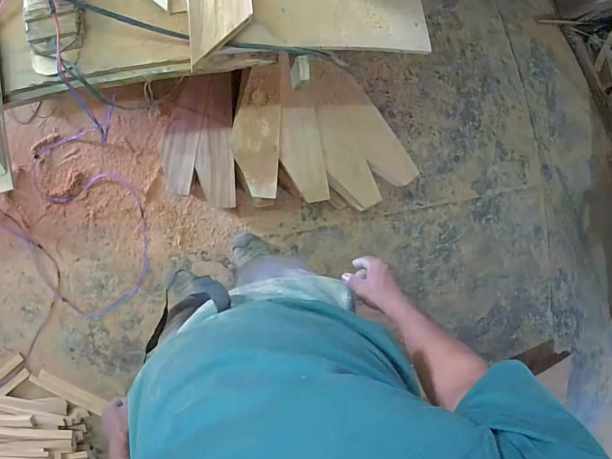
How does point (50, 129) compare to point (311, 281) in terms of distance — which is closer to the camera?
point (311, 281)

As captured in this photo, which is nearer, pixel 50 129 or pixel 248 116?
pixel 248 116

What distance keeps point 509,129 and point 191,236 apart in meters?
1.39

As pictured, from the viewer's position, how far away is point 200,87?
3.467ft

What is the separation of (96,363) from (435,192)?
1.44 m

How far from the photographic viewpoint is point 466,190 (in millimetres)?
1530

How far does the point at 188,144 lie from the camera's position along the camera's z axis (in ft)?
3.49

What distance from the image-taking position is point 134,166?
1.27 metres

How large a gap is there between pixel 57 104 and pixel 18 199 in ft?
1.26

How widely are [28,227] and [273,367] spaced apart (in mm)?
1321

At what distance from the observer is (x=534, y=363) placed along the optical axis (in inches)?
68.93

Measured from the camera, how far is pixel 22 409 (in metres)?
1.14

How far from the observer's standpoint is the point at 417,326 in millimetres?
550

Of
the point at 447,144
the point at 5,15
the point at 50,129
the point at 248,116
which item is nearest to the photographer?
the point at 5,15

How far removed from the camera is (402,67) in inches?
57.11

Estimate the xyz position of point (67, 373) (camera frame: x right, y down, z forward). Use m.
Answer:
(-0.877, 0.547, 1.246)

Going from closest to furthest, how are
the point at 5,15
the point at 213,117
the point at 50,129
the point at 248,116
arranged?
the point at 5,15 → the point at 248,116 → the point at 213,117 → the point at 50,129

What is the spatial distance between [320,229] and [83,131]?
36.12 inches

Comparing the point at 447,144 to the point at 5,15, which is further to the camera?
the point at 447,144

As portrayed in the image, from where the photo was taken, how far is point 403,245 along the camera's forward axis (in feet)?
4.91

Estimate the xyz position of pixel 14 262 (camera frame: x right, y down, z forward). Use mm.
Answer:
(-1060, 113, 1194)

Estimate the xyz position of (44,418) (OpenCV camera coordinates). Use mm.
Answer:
(-935, 706, 1133)

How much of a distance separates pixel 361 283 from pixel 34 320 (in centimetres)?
122.6
